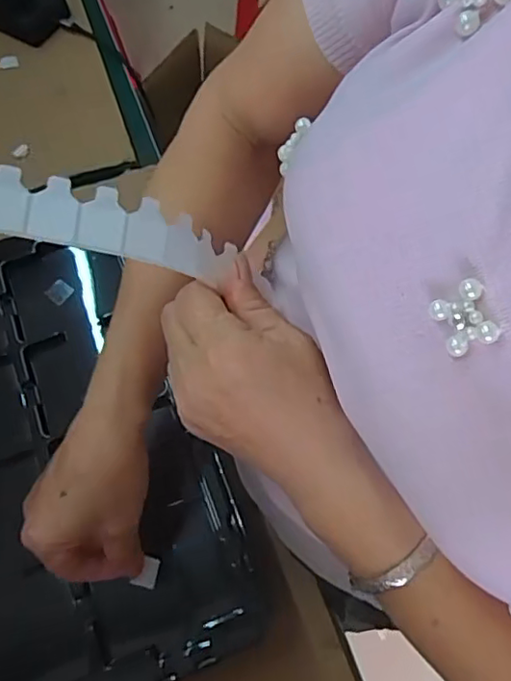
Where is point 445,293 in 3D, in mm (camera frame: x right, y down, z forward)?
(70, -17, 215)

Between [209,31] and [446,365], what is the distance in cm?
106.3

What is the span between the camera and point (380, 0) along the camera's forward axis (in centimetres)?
23.5

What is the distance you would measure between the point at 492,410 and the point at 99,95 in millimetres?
738

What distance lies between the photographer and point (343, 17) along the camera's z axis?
0.258m

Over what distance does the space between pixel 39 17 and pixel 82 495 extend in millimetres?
664

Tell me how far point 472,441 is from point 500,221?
78mm

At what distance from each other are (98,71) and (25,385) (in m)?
0.486

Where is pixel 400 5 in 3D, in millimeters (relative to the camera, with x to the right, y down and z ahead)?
(57, -132, 224)

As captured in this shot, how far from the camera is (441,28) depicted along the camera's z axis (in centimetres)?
19.6

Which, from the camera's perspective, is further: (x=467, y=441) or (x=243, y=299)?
(x=243, y=299)

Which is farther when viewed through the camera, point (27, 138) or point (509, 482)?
point (27, 138)

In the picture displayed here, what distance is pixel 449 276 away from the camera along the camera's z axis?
212 millimetres

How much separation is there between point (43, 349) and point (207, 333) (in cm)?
26.4

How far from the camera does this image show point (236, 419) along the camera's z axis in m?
0.280

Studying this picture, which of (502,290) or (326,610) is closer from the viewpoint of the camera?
(502,290)

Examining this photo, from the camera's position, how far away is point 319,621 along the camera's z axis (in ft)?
1.683

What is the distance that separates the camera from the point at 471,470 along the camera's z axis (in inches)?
8.32

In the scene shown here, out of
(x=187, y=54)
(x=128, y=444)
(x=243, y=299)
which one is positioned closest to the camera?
(x=243, y=299)

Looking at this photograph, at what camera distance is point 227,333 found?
10.67 inches

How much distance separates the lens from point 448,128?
0.640 feet

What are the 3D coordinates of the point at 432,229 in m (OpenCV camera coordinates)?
(0.065, -0.041, 0.212)

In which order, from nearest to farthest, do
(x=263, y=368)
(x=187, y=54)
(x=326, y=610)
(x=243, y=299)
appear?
(x=263, y=368) → (x=243, y=299) → (x=326, y=610) → (x=187, y=54)
